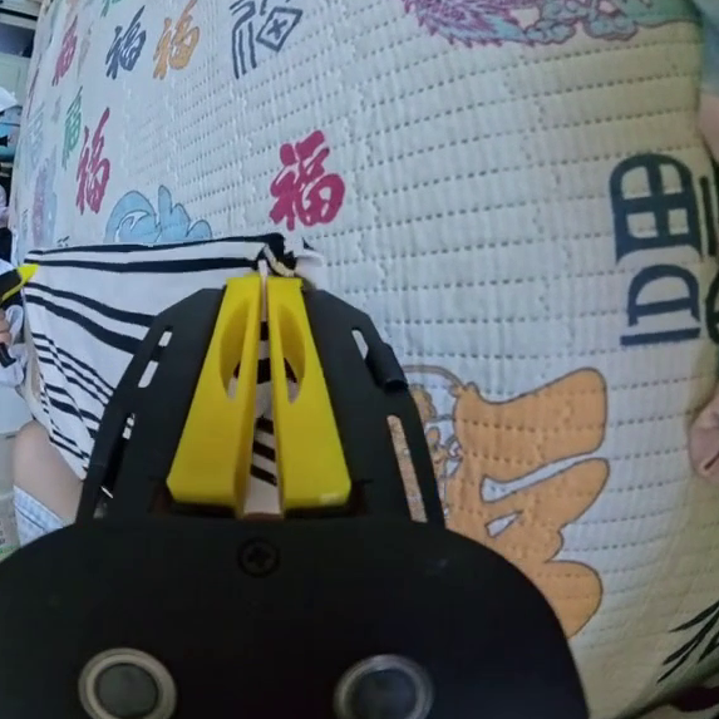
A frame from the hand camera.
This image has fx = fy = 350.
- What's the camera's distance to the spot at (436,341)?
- approx. 13.8 cm
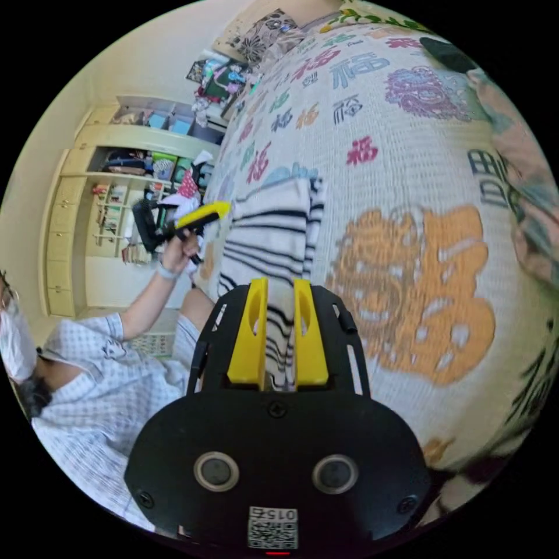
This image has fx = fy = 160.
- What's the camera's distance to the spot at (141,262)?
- approx. 175.1 cm
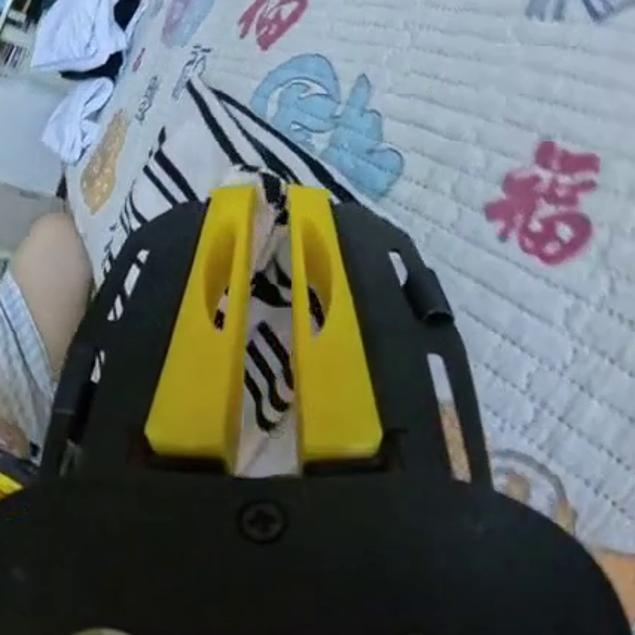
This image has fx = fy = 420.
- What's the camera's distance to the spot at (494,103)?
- approx. 15.5 cm
